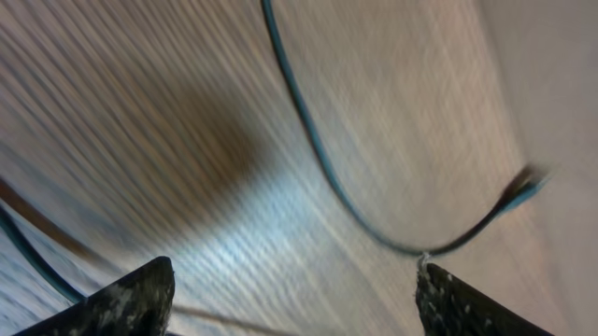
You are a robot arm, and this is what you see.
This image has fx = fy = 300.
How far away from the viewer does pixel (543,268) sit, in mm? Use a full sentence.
The z-distance from the camera to pixel (543,268) is 292 millimetres.

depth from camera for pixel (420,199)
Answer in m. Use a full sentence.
The estimated depth of pixel (420,199) from the camera is 0.21 metres.

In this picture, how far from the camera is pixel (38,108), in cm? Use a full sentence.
The distance from the camera to pixel (38,108) is 12 centimetres.

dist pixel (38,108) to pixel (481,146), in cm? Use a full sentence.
The Euclidean distance from pixel (38,108) to pixel (481,146) measures 27 centimetres.

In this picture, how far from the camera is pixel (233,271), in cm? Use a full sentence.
In camera coordinates, pixel (233,271) has a depth of 17 centimetres.

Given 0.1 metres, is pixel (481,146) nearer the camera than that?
no

